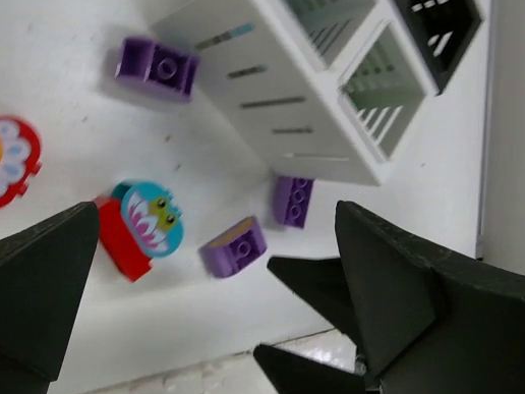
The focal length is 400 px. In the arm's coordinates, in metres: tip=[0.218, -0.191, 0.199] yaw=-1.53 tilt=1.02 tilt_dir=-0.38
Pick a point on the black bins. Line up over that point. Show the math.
Black bins: pixel (461, 33)
Where the gripper would land: (86, 189)
Gap right in the image: about 0.305 m
Gap up in the image: about 0.139 m
Image right, in the arm's axes = (cos(yaw), sin(yaw)) = (cos(-1.53), sin(-1.53)) = (0.041, -0.999)
Image up, in the arm's axes = (-sin(yaw), cos(yaw)) = (0.999, 0.041)
Move = gap right * image right + gap up * image up = 0.305 * (0.041, -0.999) + 0.139 * (0.999, 0.041) = (0.151, -0.299) m
Goal = tip + move = (0.218, -0.191) + (0.151, -0.299) = (0.369, -0.490) m
Length of the move = sqrt(0.151^2 + (-0.299)^2) = 0.335 m
Lined up before moving (within 0.02 m)? 0.335 >= 0.02, so no
